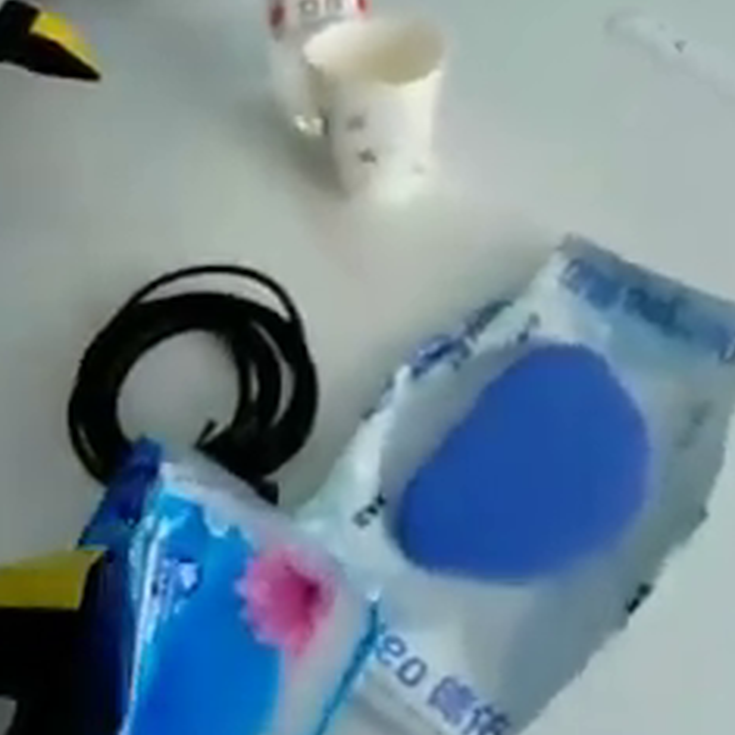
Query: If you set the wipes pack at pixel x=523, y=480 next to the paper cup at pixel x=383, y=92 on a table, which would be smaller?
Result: the paper cup
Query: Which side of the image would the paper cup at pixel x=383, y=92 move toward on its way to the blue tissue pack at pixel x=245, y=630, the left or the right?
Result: left
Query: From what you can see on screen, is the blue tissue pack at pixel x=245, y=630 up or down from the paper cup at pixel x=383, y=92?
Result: down
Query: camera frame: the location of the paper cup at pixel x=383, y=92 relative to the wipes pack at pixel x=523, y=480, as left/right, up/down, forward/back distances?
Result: left 0.06 m, up 0.16 m, forward 0.05 m
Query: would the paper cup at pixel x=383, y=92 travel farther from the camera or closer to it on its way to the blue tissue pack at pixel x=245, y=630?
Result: closer
